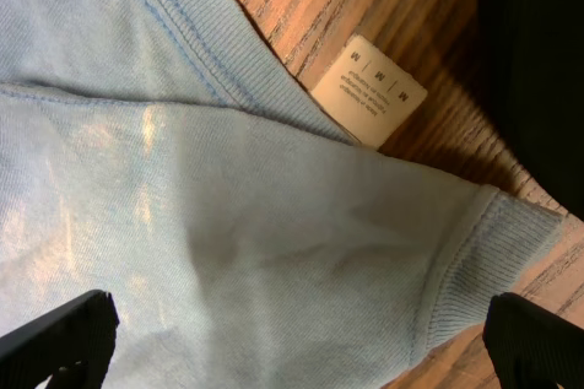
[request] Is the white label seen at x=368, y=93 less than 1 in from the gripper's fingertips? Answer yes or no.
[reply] No
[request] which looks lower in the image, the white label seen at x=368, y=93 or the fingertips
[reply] The fingertips
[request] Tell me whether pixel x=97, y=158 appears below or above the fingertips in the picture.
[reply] Above
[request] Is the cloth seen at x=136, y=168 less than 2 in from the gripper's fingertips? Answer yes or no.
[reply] No
